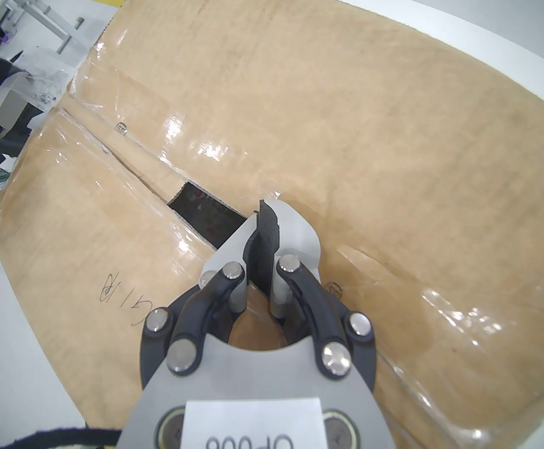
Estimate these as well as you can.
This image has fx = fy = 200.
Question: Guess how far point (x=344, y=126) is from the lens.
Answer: 17.4 cm

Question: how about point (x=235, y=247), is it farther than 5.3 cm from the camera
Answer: yes

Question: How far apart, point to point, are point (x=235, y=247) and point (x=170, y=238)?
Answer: 9.6 cm

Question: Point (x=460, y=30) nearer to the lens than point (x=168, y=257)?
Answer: no

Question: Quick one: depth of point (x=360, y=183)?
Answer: 16.4 cm

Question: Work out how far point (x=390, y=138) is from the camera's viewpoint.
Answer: 16.1 cm

